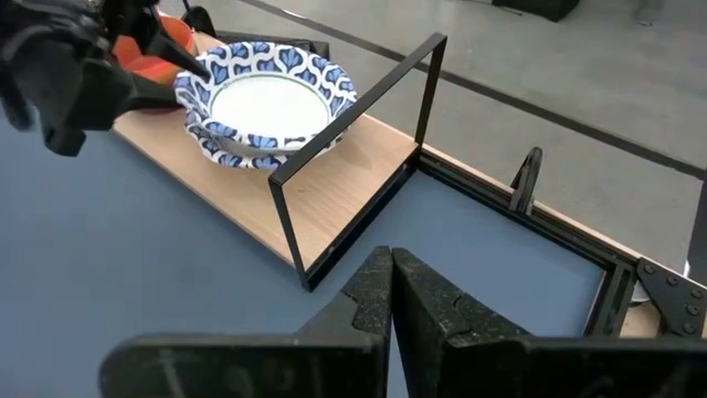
- required lateral move for the shelf board @ (354, 189): Left
- the shelf board @ (354, 189) offset from the gripper tips along pointing direction: 28 centimeters
